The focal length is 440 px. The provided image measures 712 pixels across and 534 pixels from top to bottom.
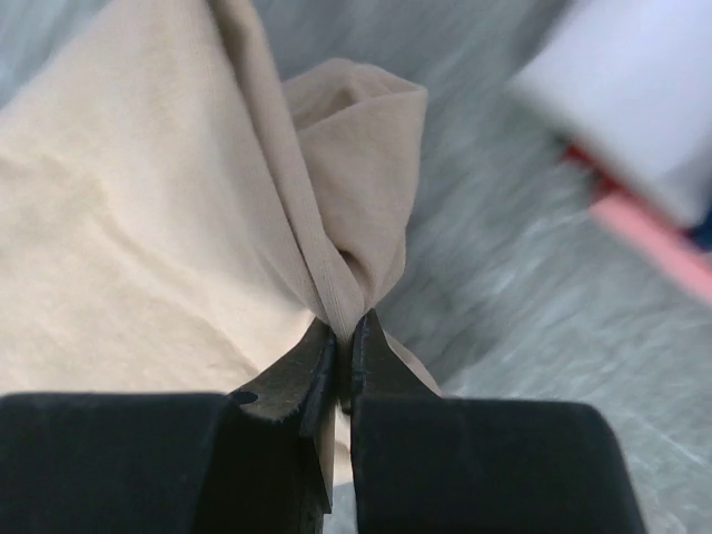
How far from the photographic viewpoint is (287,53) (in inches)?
6.92

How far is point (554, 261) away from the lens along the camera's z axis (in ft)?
0.72

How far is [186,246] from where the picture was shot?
0.19 m

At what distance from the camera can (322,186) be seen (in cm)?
15.2

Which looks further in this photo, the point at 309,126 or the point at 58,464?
the point at 309,126

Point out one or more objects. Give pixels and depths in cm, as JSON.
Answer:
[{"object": "cloth", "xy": [132, 223], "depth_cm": 19.3}]

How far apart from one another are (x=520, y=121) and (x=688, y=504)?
299 millimetres

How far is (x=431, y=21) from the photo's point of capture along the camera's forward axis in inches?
6.83

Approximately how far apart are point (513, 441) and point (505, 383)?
0.24 meters

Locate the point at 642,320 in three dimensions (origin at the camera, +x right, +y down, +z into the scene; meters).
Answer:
(0.152, 0.031, 0.237)

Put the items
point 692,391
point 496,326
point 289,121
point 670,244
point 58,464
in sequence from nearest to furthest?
1. point 58,464
2. point 289,121
3. point 670,244
4. point 496,326
5. point 692,391

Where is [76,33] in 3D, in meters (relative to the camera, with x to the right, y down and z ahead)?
(-0.113, -0.090, 0.169)

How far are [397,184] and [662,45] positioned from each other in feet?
0.32

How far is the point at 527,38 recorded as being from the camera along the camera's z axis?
17.7cm

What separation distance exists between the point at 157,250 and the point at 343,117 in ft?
0.35

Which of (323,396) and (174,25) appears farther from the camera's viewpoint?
(174,25)

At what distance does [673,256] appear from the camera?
20.1 cm

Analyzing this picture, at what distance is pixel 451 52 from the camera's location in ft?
0.58
